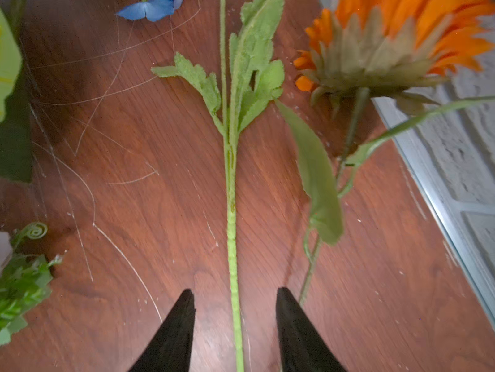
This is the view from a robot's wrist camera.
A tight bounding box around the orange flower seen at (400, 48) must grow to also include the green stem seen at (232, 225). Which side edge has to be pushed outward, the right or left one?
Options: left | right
left
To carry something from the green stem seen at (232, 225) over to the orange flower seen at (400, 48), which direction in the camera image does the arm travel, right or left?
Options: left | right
right
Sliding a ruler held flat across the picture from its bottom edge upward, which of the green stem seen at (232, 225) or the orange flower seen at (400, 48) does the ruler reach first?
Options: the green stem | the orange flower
the green stem
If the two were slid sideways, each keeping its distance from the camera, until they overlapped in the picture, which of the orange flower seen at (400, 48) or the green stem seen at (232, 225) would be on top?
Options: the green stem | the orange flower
the orange flower
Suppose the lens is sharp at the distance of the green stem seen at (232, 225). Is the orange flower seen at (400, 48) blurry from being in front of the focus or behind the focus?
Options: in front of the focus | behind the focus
in front of the focus
